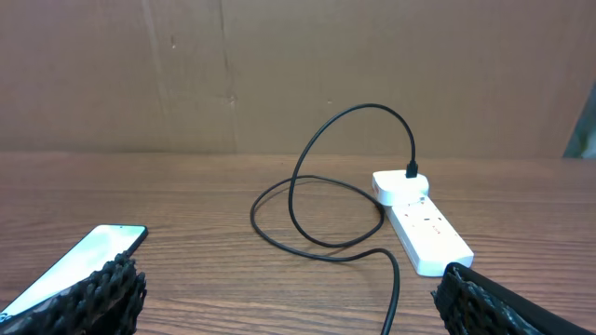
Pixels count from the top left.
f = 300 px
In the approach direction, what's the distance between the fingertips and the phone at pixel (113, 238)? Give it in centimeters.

23.8 cm

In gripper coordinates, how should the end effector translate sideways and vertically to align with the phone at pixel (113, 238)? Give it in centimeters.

left by 23.5 cm / down by 17.3 cm

